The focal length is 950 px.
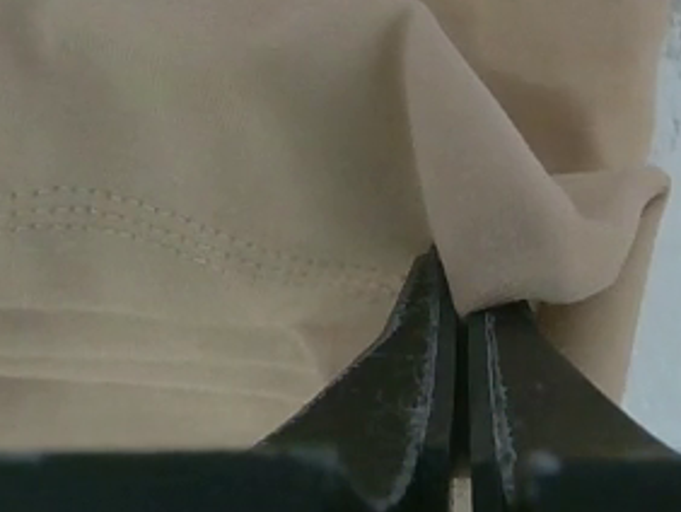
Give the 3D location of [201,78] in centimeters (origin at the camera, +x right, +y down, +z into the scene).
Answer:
(-2.0, -2.7, 14.3)

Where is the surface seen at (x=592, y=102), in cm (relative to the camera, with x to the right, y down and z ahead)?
(4.8, -2.9, 17.5)

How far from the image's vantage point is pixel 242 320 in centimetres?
16.4

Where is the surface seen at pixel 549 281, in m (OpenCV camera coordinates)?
(0.027, 0.003, 0.122)

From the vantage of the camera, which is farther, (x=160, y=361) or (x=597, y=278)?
(x=160, y=361)

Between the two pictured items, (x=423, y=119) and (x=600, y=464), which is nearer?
(x=600, y=464)

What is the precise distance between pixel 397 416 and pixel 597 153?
0.104 m

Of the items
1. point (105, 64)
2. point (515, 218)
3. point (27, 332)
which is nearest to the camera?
point (515, 218)

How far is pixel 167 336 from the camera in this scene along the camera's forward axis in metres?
0.172

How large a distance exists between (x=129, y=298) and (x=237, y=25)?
48 millimetres

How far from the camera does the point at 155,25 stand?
143 mm

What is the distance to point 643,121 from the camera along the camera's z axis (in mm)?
179

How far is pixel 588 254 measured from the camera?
0.125 meters

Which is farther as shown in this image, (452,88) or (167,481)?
(452,88)

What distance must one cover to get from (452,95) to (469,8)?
0.173 feet

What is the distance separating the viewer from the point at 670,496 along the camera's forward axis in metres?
0.033

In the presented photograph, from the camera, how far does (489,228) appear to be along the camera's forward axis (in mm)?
125

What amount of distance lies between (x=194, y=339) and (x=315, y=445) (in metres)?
0.092

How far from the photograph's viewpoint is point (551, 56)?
176 mm

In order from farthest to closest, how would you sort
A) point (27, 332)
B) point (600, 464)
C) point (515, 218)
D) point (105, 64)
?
1. point (27, 332)
2. point (105, 64)
3. point (515, 218)
4. point (600, 464)

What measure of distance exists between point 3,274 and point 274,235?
4.2 cm

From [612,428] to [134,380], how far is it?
0.375ft

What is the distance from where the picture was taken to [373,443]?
83 mm
